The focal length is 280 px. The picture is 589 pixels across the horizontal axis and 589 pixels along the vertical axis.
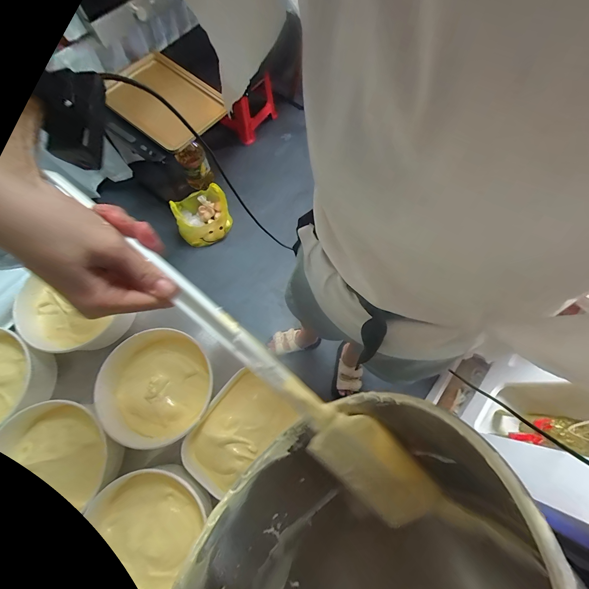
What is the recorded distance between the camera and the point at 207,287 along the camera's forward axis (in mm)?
1210

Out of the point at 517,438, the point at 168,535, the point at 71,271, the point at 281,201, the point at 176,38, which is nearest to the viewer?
the point at 71,271

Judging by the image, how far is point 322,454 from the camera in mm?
244

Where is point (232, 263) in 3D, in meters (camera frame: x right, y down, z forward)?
(-0.289, -0.148, 1.301)

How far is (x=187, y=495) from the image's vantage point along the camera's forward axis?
0.380 metres

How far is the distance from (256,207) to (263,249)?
21.1cm

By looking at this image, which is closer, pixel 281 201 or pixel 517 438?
pixel 517 438

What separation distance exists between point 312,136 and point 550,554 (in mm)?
237

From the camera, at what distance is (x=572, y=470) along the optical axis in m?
0.505

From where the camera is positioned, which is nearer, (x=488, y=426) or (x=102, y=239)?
(x=102, y=239)

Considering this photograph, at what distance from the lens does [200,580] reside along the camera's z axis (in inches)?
7.94

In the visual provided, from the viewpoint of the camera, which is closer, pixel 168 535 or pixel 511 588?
pixel 511 588

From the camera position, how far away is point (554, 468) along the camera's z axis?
53.8 cm

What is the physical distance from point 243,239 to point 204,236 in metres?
0.191

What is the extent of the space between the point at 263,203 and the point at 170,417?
115.7 centimetres

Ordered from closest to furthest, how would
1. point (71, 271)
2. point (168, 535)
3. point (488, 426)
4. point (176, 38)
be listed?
point (71, 271) < point (168, 535) < point (488, 426) < point (176, 38)

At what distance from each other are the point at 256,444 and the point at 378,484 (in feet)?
0.662

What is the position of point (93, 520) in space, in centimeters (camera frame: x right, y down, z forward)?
(-26.6, 29.8, 36.7)

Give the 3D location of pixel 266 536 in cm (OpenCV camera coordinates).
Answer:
(-2.4, 21.0, 24.3)

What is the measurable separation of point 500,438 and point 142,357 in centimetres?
85.3

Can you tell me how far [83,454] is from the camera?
1.260 ft

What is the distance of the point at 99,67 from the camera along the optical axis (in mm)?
760

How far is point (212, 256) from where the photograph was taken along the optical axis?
1.267 m
